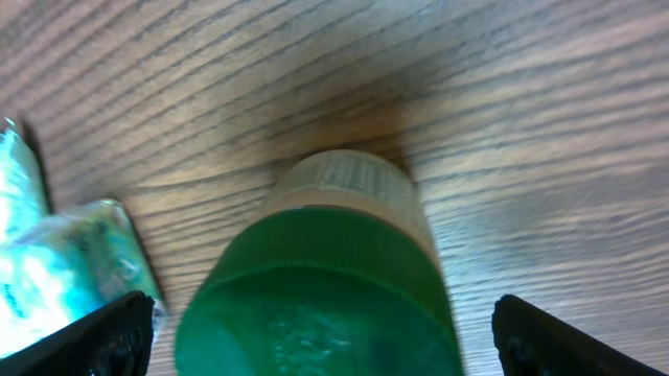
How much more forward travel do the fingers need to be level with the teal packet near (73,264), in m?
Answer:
Approx. 0.033 metres.
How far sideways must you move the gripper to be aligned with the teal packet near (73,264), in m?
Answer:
0.100 metres to the left.
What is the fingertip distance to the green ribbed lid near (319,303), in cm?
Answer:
Approx. 2.8 centimetres.
